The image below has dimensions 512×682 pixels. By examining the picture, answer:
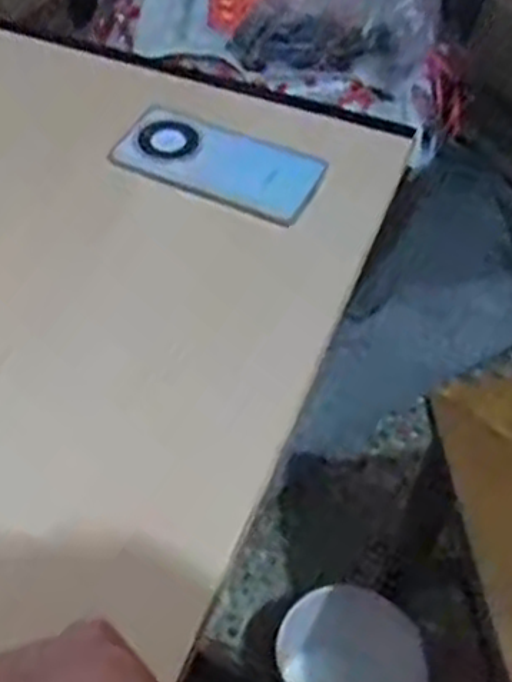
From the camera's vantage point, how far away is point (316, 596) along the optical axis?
43.65 inches

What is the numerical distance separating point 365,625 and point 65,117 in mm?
679

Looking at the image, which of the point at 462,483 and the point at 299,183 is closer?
the point at 299,183

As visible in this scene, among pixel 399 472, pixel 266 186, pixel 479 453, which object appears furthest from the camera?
pixel 399 472

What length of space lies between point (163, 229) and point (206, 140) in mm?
98

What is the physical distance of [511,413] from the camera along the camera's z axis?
0.891 m

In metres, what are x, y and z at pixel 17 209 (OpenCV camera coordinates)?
(-0.248, -0.137, 0.956)

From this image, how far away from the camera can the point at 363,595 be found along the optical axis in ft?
3.693

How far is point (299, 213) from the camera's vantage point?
0.751 metres

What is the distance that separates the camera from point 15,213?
0.958 metres

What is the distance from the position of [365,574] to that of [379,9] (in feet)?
2.422

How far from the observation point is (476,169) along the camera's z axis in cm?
153.4

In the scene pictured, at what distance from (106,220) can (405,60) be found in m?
0.446

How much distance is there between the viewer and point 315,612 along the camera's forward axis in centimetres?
112.4

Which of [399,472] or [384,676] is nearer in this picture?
[384,676]

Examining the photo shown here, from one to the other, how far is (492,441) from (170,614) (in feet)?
1.556

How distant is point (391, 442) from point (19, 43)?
0.795m

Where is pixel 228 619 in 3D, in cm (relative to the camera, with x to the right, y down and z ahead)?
(-3.7, 35.8, 123.5)

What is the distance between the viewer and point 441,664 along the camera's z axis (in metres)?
1.195

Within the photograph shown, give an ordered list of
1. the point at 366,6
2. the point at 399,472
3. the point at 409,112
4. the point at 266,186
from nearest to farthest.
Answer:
1. the point at 266,186
2. the point at 366,6
3. the point at 409,112
4. the point at 399,472

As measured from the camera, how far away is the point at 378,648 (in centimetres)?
114.5

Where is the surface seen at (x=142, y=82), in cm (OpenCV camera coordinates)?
(-10.3, -23.6, 83.8)

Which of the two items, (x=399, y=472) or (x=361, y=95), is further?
(x=399, y=472)
